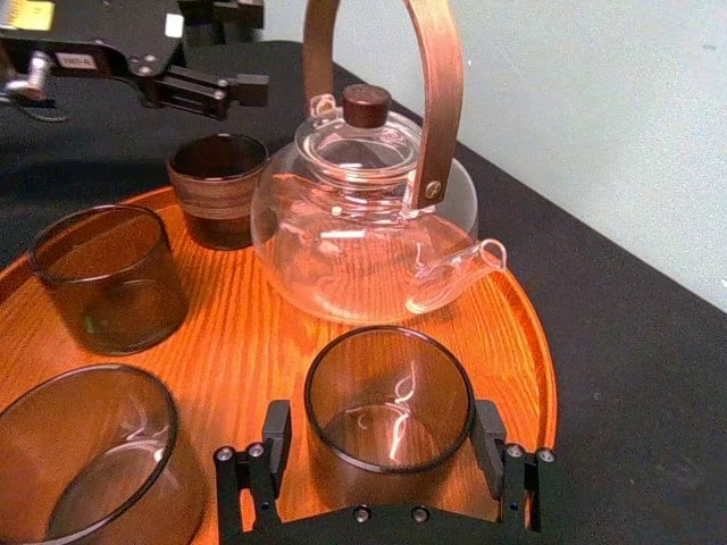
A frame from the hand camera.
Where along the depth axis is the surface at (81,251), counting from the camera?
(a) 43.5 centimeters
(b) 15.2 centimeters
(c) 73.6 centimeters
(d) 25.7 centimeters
(d)
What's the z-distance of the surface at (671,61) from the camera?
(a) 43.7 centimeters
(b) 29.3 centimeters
(b)
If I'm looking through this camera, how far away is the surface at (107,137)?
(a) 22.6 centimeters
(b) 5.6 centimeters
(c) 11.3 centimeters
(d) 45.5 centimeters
(d)
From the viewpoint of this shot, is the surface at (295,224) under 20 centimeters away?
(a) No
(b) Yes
(a)
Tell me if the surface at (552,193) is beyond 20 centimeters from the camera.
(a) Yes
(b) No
(a)
